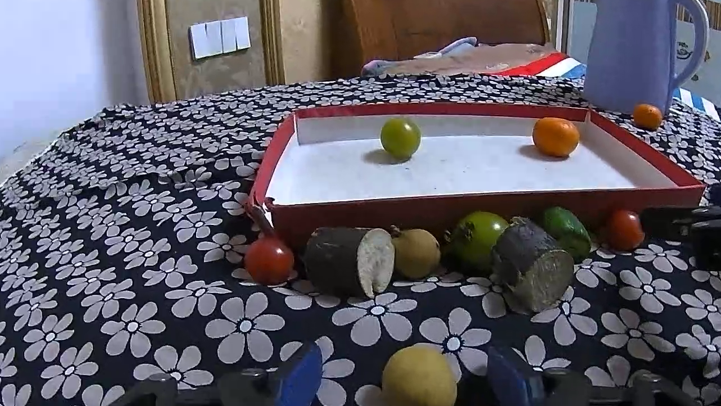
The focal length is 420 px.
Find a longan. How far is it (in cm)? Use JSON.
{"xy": [418, 384], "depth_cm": 13.9}
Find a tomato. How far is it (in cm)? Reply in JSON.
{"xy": [402, 137], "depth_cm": 34.5}
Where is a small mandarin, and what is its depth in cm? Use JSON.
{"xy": [647, 115], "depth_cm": 49.4}
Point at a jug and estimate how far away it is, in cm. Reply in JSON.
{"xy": [633, 44], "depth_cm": 52.0}
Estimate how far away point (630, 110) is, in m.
0.557
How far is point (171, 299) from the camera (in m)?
0.196
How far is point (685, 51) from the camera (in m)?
2.574
